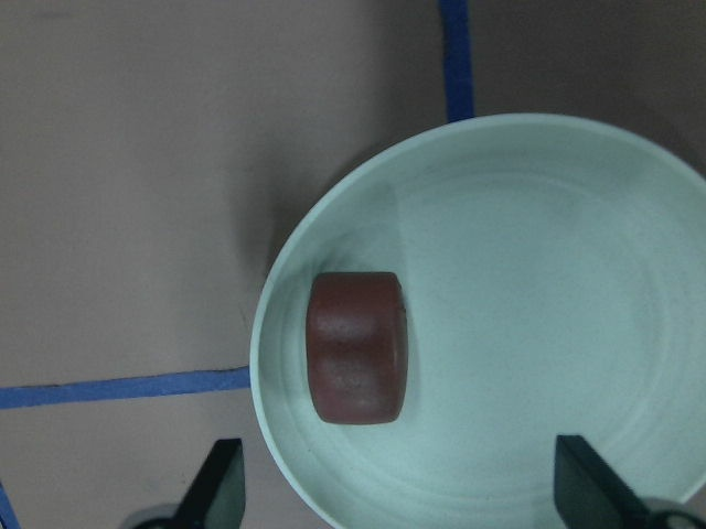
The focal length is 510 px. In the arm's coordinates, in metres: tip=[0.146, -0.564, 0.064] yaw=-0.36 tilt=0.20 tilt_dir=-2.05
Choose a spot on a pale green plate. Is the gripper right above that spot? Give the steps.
Pale green plate: pixel (541, 237)
Going straight down, the gripper lands at: (391, 400)
Error right in the picture: about 0.060 m
Error up in the picture: about 0.053 m
Picture right, in the arm's axes = (cos(yaw), sin(yaw)) = (cos(-0.36), sin(-0.36)) = (0.936, -0.352)
Picture up, in the arm's axes = (-sin(yaw), cos(yaw)) = (0.352, 0.936)
Move = error right * picture right + error up * picture up = 0.060 * (0.936, -0.352) + 0.053 * (0.352, 0.936) = (0.075, 0.028) m
Target = tip + move = (0.146, -0.564) + (0.075, 0.028) = (0.221, -0.536) m
Length of the move = sqrt(0.075^2 + 0.028^2) = 0.080 m
Lined up (within 0.02 m)? 0.080 >= 0.02, so no
